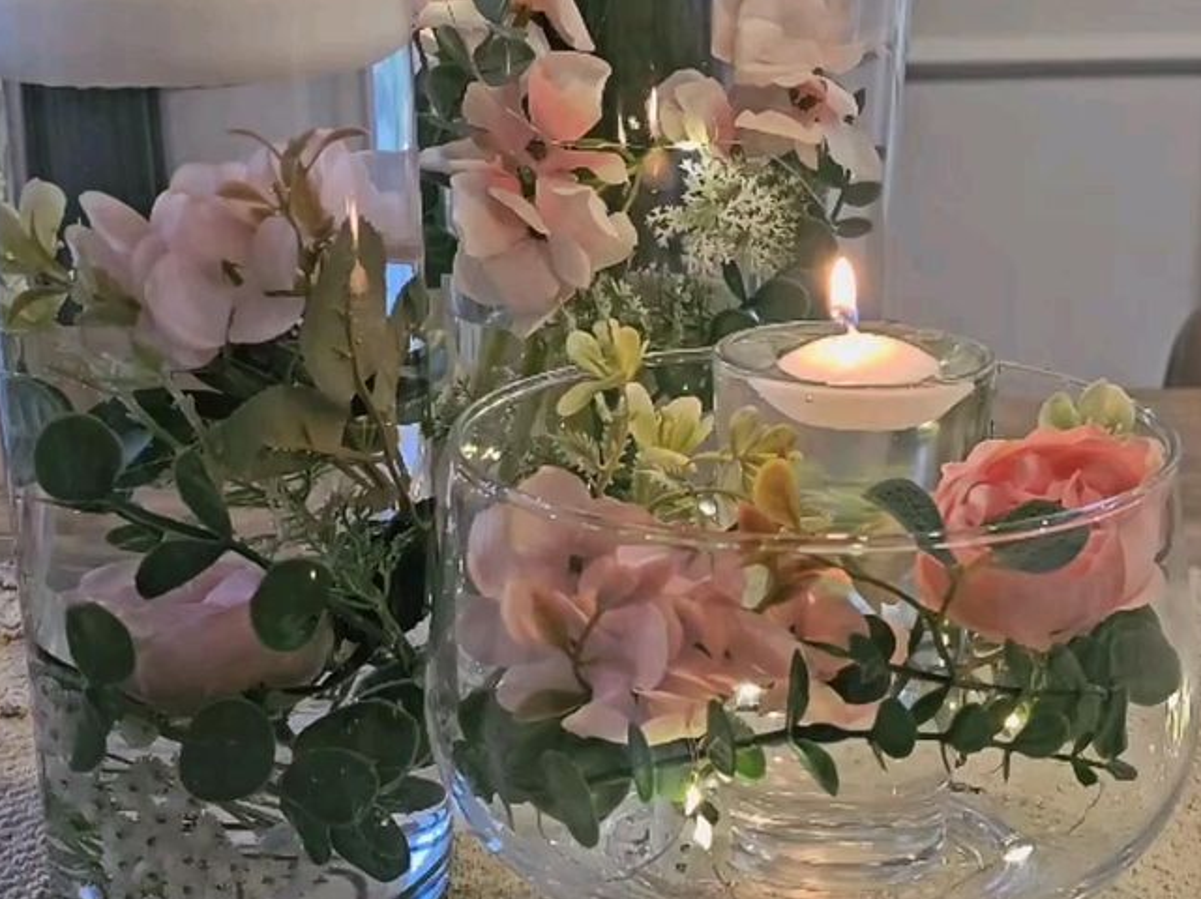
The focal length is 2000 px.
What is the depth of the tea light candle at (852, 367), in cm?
54.8
